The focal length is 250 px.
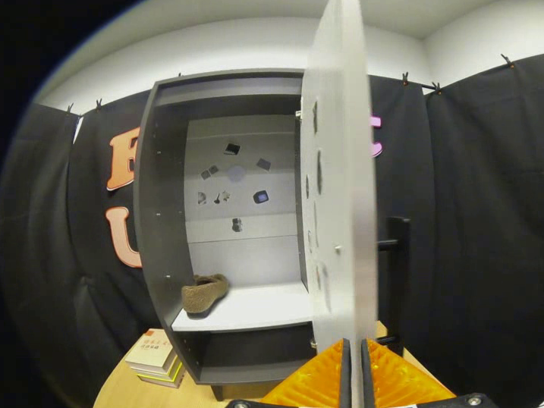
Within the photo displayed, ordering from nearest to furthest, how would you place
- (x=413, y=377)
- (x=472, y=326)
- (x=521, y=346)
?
(x=413, y=377), (x=521, y=346), (x=472, y=326)

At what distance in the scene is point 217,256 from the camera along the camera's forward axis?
0.749 meters

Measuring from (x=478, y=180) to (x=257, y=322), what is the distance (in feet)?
3.224

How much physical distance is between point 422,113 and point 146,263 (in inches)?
48.77

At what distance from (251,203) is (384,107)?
76.7 centimetres

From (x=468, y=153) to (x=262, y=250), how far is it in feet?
3.052

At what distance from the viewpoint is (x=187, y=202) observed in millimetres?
759

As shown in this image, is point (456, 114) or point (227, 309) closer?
point (227, 309)

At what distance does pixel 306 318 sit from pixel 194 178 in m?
0.570

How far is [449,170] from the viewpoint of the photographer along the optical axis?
887mm

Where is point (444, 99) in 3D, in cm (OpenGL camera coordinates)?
(75.2, 62.4, -88.5)

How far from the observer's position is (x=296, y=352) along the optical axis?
0.562 meters

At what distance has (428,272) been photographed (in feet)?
3.044

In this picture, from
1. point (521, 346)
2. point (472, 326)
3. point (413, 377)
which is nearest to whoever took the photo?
point (413, 377)

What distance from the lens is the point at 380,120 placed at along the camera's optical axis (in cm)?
96.3

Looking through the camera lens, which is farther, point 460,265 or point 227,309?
point 460,265

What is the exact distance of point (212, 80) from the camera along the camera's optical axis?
1.601 ft

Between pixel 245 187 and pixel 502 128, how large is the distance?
0.981 m

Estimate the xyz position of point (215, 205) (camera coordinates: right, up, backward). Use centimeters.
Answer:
(-17.9, 0.0, -76.5)

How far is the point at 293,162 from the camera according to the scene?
30.84 inches

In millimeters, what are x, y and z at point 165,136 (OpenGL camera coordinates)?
(-279, 195, -565)

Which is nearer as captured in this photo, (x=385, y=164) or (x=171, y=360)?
(x=171, y=360)

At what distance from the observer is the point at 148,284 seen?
1.439 feet
